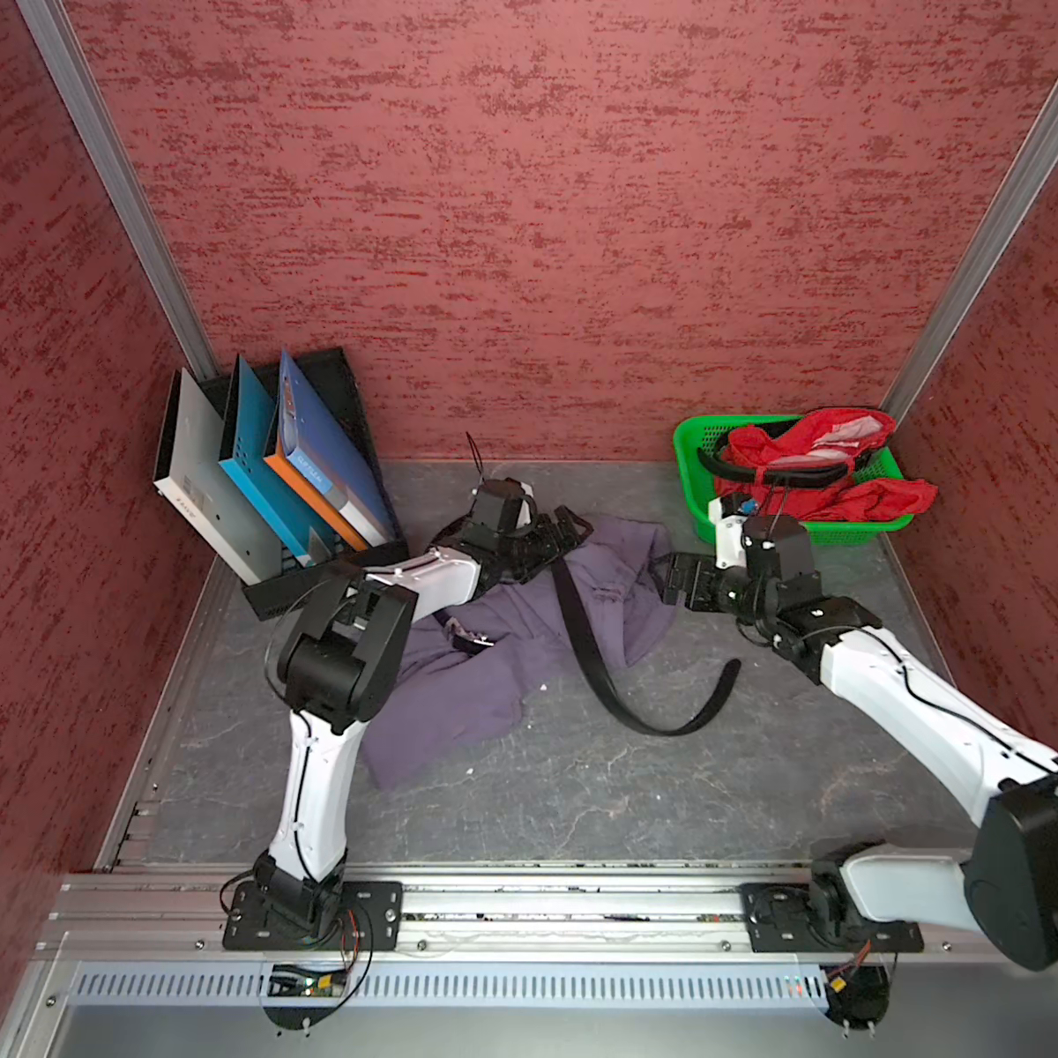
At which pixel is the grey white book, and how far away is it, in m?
(190, 477), 0.835 m
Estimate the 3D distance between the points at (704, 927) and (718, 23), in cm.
104.5
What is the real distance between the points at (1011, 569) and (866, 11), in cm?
72.2
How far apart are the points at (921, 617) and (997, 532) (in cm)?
21.9
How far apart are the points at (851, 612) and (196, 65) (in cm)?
95.9
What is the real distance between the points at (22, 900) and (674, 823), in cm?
76.4
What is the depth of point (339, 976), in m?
0.720
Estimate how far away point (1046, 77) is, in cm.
77.1
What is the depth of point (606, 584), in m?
1.005
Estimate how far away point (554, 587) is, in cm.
96.6
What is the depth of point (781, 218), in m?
0.894
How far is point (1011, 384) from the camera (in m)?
0.890
